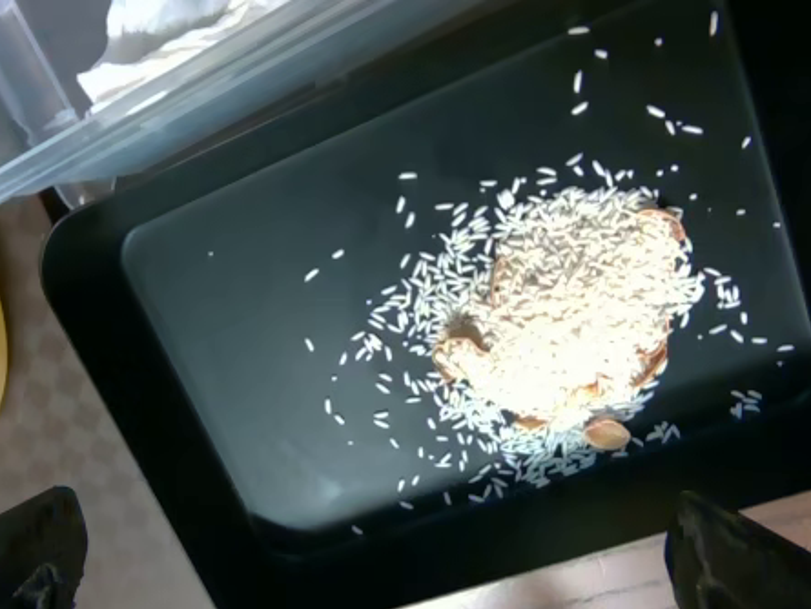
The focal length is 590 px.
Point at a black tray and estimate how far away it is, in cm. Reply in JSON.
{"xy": [177, 263], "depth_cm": 24.7}
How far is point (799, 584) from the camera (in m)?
0.067
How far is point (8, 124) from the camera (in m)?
0.230
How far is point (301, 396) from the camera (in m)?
0.257
